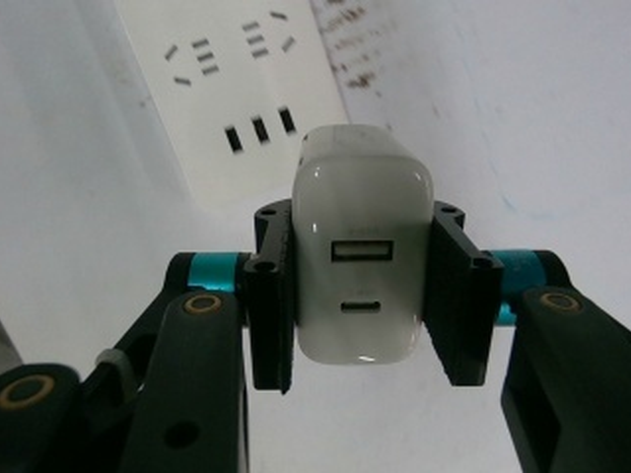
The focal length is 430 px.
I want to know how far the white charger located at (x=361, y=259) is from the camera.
0.099 meters
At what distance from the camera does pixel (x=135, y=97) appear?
0.227 meters
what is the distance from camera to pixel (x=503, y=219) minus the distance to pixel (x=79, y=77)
0.045 meters
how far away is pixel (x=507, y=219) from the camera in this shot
0.267 meters
